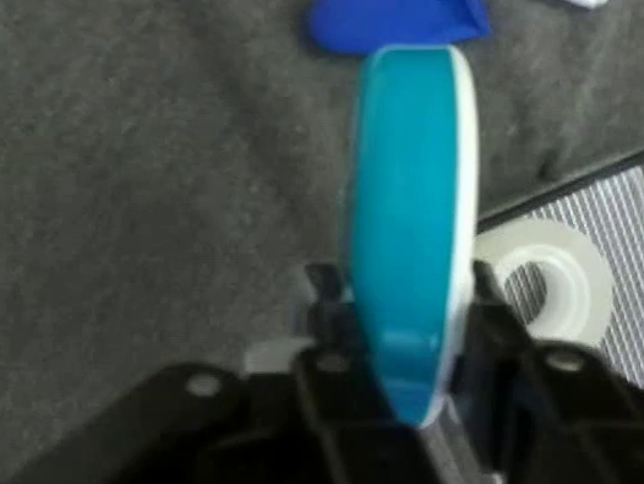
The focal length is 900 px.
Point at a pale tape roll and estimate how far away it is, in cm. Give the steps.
Pixel: (535, 240)
Edge pixels: (514, 221), (600, 343)
Apparent size = sqrt((600 - 514)^2 + (343 - 221)^2) = 149 px
Real size: about 5.6 cm
Depth = focal length * real size / apparent size = 900 * 5.6 / 149 = 33.8 cm
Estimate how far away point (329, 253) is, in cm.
31.3
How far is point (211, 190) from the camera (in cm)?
30.5
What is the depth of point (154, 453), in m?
0.105
